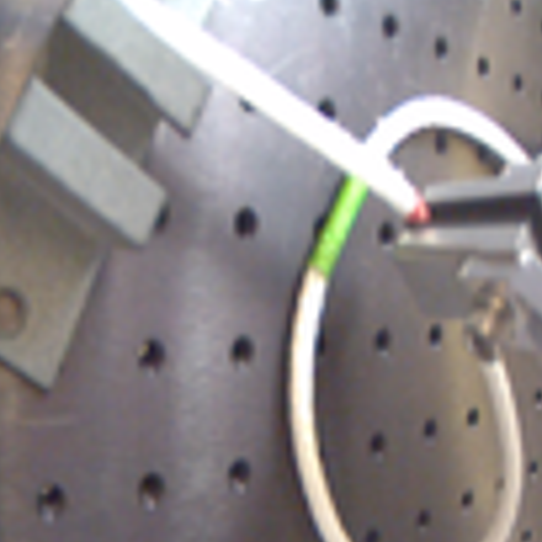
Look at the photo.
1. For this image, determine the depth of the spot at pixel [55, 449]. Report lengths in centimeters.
Somewhere near 11.5 centimeters.
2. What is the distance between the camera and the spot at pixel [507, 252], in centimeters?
10.1 centimeters or so.
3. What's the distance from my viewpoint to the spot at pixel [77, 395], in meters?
0.118 meters from the camera.
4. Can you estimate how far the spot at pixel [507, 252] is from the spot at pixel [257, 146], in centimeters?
Estimated: 6.6 centimeters.
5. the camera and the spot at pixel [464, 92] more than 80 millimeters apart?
yes
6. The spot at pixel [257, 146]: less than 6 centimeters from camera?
no
